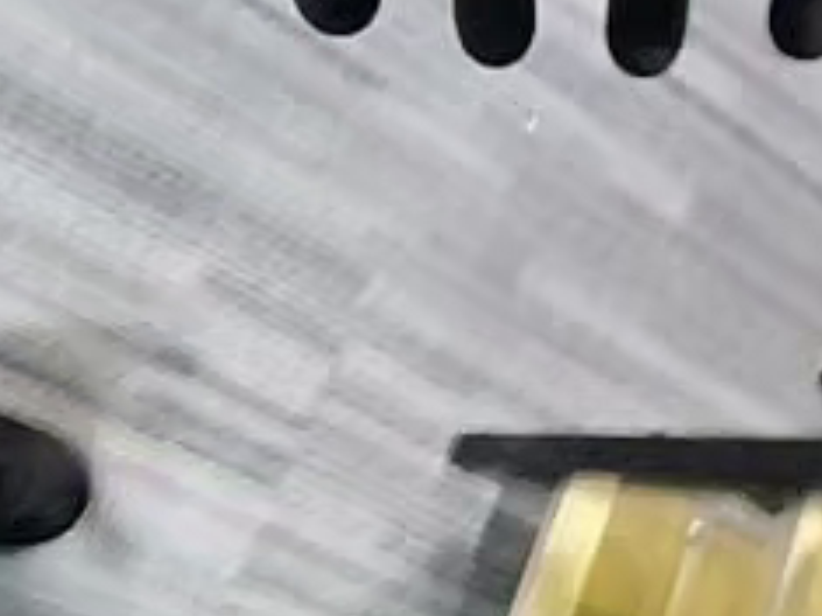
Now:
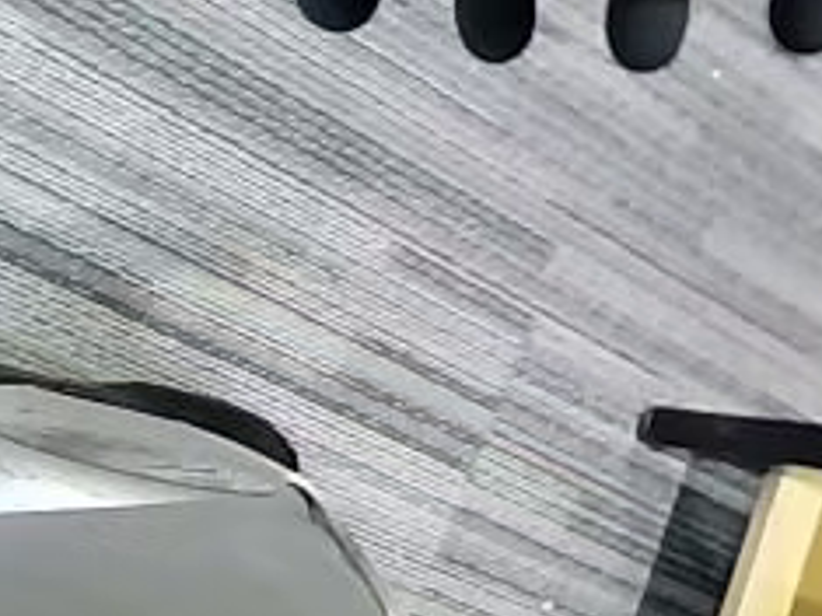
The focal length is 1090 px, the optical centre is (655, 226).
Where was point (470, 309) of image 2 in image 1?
[283, 331]
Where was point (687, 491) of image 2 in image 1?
[501, 513]
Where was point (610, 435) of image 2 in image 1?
[422, 457]
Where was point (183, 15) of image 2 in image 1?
out of view
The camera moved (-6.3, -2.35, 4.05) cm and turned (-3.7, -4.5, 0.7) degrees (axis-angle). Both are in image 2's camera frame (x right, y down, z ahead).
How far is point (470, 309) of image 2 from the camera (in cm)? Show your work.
Match in image 1: (283, 331)
Lens distortion: small
Corrected for the turn = (283, 331) rotated by (3.7, 4.5, -0.7) degrees = (378, 263)
Disparity in x = 378 - 470 = -92 px
Pixels from centre = 378 - 655 = -277 px
Depth = (focal length * move right - pixels from centre * move ahead) / disparity = (1090 * (-6.3) - (-277) * 4.05) / (-92) = (-6867 - (-1121.85)) / (-92) = -5745.15 / (-92) = 62.4 cm
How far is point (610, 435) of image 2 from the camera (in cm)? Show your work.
Match in image 1: (422, 457)
Lens distortion: small
Corrected for the turn = (422, 457) rotated by (3.7, 4.5, -0.7) degrees = (515, 384)
Disparity in x = 515 - 610 = -95 px
Pixels from centre = 515 - 655 = -140 px
Depth = (focal length * move right - pixels from centre * move ahead) / disparity = (1090 * (-6.3) - (-140) * 4.05) / (-95) = (-6867 - (-567)) / (-95) = -6300 / (-95) = 66.3 cm
